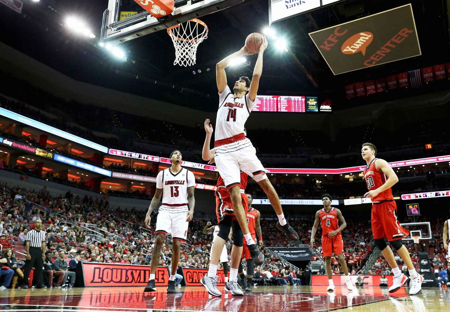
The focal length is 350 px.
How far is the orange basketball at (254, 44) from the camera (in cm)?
446.1
